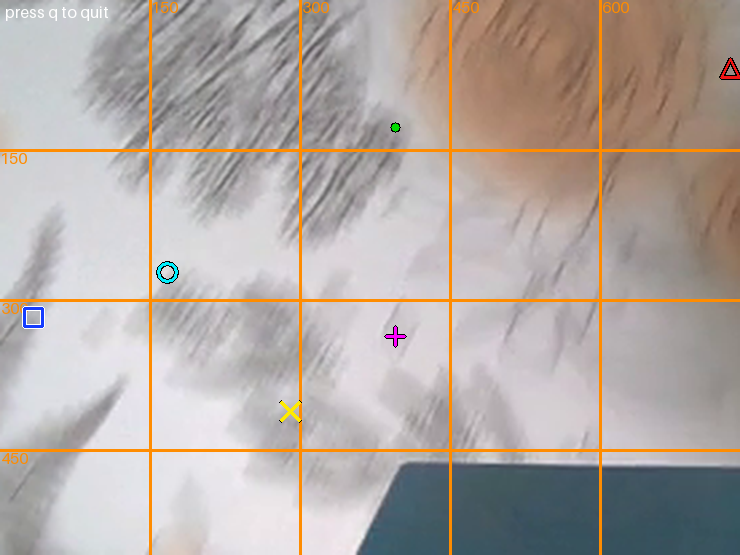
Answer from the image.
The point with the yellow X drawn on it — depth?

Along the camera's viewing axis, the point with the yellow X drawn on it is 0.171 m out.

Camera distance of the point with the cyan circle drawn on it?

The distance from the camera to the point with the cyan circle drawn on it comes out to 0.172 m.

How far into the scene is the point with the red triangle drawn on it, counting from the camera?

From where the picture was taken, the point with the red triangle drawn on it is about 0.144 m away.

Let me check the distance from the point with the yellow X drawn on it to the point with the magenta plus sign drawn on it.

As the crow flies, the point with the yellow X drawn on it to the point with the magenta plus sign drawn on it is 0.022 m.

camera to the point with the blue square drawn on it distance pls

The depth of the point with the blue square drawn on it is 0.180 m.

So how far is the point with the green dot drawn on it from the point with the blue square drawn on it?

The distance separating the point with the green dot drawn on it and the point with the blue square drawn on it is roughly 0.068 m.

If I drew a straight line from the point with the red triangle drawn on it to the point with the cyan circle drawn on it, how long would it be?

The actual distance between the point with the red triangle drawn on it and the point with the cyan circle drawn on it is close to 0.091 m.

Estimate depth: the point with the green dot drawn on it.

The depth at the point with the green dot drawn on it is 0.159 m.

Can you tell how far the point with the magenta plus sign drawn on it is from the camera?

The picture puts the point with the magenta plus sign drawn on it at a depth of 0.164 m.

